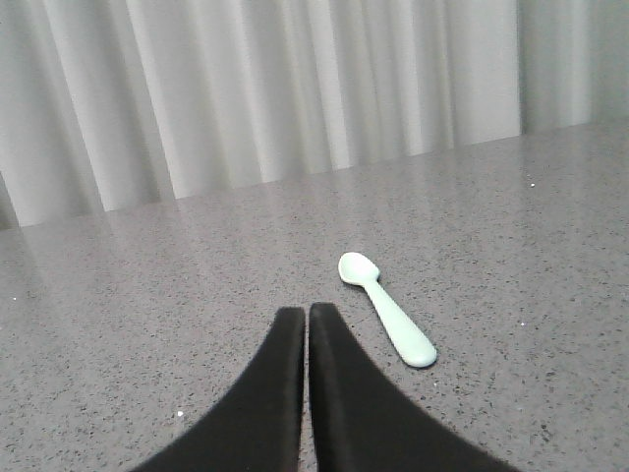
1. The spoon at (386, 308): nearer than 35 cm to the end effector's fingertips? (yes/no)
yes
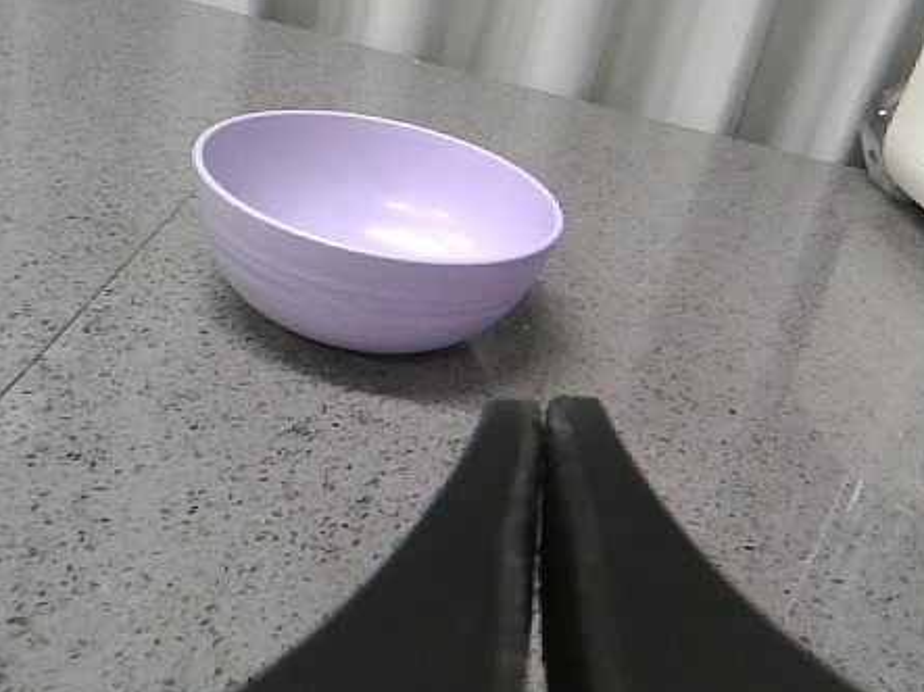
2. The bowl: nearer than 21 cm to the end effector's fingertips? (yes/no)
no
